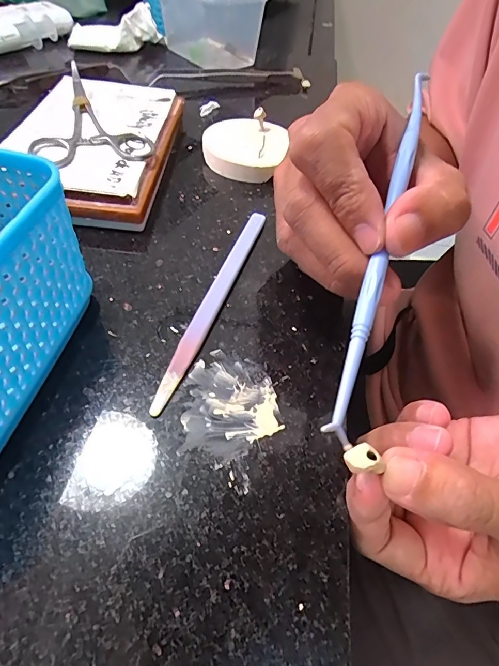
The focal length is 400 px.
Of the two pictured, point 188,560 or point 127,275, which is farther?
point 127,275

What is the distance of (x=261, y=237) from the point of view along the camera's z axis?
234mm

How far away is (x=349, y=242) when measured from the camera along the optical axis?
147 millimetres

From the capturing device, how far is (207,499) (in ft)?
0.465

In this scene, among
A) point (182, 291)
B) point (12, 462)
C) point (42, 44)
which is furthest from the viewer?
point (42, 44)

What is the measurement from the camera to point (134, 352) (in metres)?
0.178

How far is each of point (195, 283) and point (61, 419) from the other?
91 millimetres

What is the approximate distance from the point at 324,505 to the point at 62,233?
141 millimetres

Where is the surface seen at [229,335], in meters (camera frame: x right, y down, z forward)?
(-0.009, 0.001, 0.189)

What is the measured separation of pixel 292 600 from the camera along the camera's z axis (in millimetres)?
125

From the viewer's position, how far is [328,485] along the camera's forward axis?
14.9 cm

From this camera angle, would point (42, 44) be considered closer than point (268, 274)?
No

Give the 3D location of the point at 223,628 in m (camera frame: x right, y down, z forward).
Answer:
(-0.008, 0.088, 0.119)

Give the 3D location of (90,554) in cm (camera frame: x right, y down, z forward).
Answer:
(-5.1, 7.1, 12.8)

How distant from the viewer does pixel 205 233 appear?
0.234 metres

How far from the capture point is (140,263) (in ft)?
0.702

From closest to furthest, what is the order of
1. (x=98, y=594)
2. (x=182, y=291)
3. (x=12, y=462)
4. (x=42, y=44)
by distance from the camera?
(x=98, y=594), (x=12, y=462), (x=182, y=291), (x=42, y=44)

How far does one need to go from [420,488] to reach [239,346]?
0.093 meters

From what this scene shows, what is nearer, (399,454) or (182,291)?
(399,454)

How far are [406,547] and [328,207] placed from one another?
0.429 feet

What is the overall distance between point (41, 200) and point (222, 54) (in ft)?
1.165

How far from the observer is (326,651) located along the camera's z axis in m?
0.117

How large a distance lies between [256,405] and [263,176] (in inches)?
6.72
